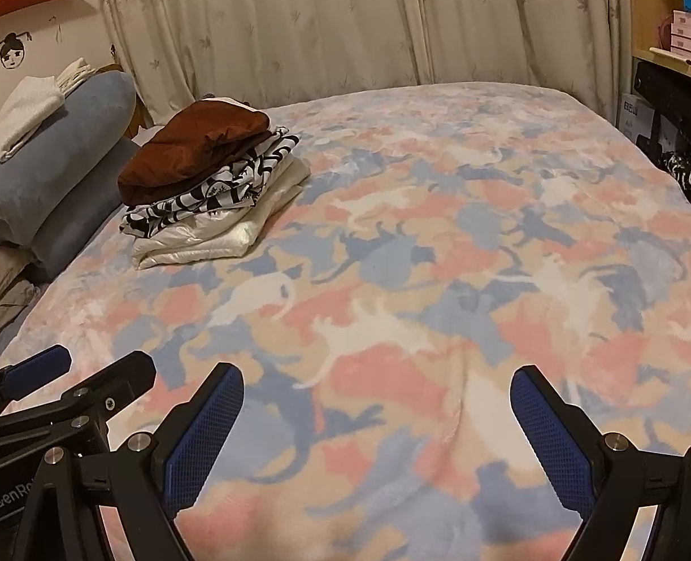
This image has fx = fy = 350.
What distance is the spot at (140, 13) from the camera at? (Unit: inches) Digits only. 46.8
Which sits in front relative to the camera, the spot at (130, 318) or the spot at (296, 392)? spot at (296, 392)
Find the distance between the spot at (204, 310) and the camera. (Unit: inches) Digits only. 15.4
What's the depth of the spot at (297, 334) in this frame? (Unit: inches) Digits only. 13.6
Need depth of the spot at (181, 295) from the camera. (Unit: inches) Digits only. 16.6
